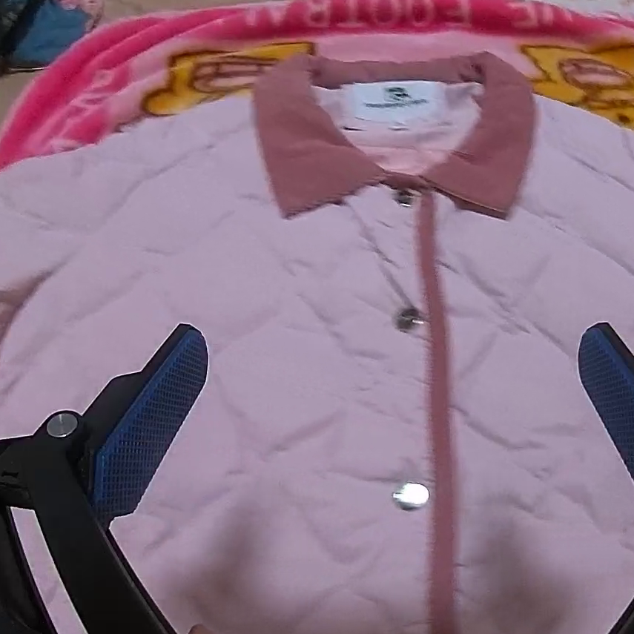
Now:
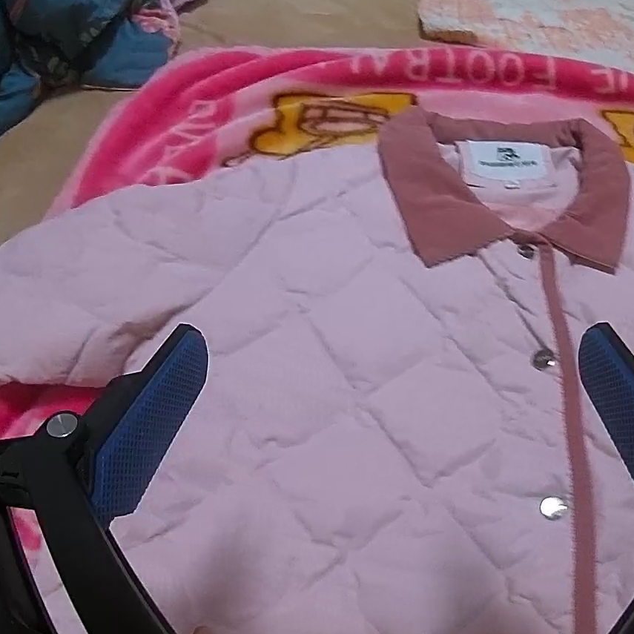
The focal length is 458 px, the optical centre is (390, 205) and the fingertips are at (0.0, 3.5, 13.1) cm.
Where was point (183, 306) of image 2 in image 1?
[48, 272]
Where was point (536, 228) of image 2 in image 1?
[419, 170]
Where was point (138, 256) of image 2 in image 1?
[18, 226]
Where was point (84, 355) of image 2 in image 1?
out of view
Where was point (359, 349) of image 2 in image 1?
[203, 309]
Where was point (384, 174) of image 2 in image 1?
[254, 123]
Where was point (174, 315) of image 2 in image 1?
[41, 282]
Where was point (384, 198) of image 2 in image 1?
[251, 148]
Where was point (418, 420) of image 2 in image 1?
[257, 387]
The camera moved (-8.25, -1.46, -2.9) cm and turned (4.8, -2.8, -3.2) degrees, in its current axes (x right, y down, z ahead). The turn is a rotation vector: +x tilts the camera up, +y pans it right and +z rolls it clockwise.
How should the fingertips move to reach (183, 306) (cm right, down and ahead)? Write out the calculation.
Match in image 1: (48, 272)
Lens distortion: too large to triangulate
Estimated depth ~ 28.0 cm
Right of the camera ~ -13.9 cm
Down from the camera ~ 6.8 cm
Offset = (right, down, depth) - fingertips = (-13.9, 6.8, 28.0) - (0.0, 3.5, 13.1) = (-13.9, 3.3, 14.9) cm
Is that point where the fingertips would close? no
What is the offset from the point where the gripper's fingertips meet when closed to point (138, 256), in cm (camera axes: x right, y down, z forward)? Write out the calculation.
Match in image 1: (18, 226)
Lens distortion: too large to triangulate
Estimated depth ~ 30.2 cm
Right of the camera ~ -18.7 cm
Down from the camera ~ 3.8 cm
Offset = (right, down, depth) - fingertips = (-18.7, 3.8, 30.2) - (0.0, 3.5, 13.1) = (-18.7, 0.3, 17.1) cm
Is that point where the fingertips would close? no
